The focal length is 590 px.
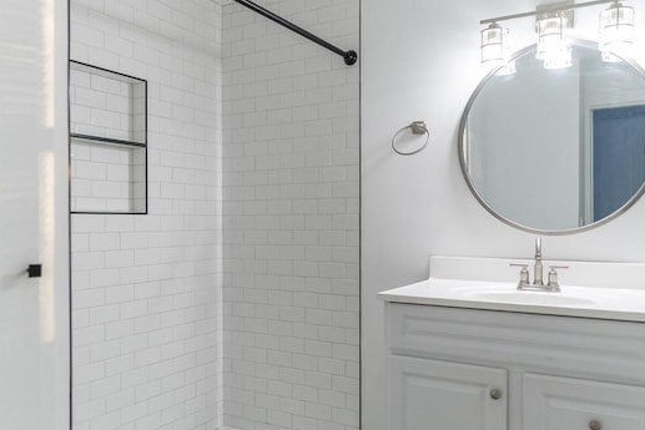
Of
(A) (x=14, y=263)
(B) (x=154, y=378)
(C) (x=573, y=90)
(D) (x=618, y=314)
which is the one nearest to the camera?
(A) (x=14, y=263)

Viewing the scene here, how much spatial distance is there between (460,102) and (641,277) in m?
0.97

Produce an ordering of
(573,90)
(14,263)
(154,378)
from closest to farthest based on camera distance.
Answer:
1. (14,263)
2. (573,90)
3. (154,378)

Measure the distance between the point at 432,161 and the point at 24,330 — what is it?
1767mm

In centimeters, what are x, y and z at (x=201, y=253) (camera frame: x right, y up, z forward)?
(-61, -20, 298)

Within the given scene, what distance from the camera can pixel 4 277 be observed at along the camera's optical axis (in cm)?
114

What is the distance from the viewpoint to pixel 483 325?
1836mm

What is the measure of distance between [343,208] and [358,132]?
0.36 m

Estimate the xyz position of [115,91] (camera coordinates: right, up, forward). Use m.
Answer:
(-0.91, 0.54, 2.60)

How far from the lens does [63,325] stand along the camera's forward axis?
1214 millimetres

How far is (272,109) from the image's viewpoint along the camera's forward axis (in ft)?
9.67

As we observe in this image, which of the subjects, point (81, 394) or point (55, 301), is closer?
point (55, 301)

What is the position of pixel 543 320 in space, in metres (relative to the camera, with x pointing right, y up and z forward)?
(0.66, -0.32, 1.74)

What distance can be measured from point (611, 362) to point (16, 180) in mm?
1574

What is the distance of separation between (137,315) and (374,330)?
107 centimetres

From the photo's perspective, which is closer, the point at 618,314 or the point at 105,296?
the point at 618,314

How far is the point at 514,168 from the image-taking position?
2.35 m

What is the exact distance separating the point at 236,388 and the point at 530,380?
1.74 m

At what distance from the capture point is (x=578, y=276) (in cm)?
219

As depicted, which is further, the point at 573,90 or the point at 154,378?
the point at 154,378

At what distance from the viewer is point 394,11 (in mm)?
2626

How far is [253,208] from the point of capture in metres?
3.00

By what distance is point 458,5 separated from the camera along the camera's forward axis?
2.47 meters
